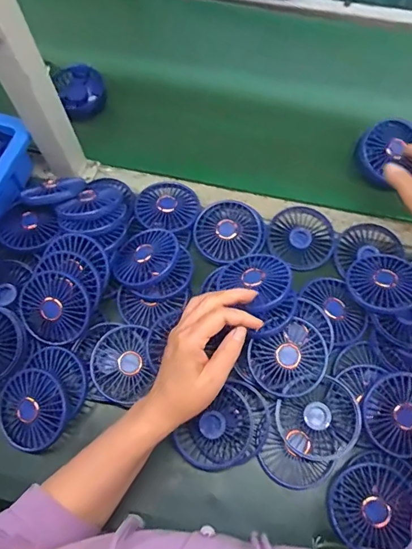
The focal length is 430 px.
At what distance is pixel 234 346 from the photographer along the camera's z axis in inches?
16.47

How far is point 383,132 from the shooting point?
0.579m

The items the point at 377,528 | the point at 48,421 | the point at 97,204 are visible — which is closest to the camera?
the point at 377,528

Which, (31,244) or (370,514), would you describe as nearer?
(370,514)

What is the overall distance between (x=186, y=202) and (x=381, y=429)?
1.186 feet

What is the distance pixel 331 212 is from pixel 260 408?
28.1 centimetres

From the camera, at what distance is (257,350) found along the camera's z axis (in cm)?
48.1

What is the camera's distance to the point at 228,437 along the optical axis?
0.471 meters

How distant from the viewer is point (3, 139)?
22.08 inches

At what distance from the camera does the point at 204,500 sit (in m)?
0.452

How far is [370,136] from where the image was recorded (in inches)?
22.83

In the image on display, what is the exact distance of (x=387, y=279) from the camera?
51.2 centimetres

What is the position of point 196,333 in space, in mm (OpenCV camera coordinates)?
(-9, 55, 402)

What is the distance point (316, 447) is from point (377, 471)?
64 mm

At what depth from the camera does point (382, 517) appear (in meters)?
0.427

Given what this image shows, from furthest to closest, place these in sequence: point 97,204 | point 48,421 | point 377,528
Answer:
1. point 97,204
2. point 48,421
3. point 377,528

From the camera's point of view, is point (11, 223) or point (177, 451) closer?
point (177, 451)

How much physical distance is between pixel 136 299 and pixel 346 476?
309mm

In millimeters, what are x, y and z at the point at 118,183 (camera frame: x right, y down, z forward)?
(-123, -129, 603)

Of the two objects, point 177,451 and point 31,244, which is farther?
point 31,244

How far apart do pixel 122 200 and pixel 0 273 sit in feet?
0.593

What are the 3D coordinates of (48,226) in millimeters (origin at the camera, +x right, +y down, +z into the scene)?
(-204, -62, 556)

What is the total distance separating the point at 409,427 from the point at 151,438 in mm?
270
